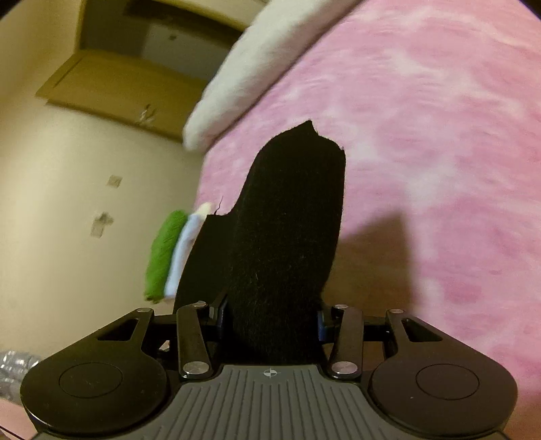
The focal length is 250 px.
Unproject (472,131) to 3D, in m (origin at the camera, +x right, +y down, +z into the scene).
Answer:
(0.201, -0.102, 0.175)

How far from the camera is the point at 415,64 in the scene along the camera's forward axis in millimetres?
249

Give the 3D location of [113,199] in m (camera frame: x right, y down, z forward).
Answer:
(-1.111, -0.258, 1.551)

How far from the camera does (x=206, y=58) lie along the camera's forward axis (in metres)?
2.565

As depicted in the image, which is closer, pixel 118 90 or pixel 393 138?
pixel 393 138

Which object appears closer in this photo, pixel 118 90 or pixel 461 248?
pixel 461 248

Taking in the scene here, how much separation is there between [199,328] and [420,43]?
1.394 ft

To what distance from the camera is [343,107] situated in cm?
37.4

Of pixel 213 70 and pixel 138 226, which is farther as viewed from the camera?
pixel 213 70

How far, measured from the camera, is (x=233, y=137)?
33.93 inches

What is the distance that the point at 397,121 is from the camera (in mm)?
270

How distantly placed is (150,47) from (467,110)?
3.418 meters

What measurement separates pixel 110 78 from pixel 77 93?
301 mm

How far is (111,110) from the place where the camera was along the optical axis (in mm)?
1485

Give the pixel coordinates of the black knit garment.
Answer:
(287, 220)

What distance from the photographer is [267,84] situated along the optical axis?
2.206ft

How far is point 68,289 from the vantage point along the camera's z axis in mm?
1290

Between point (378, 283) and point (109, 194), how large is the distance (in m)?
1.837
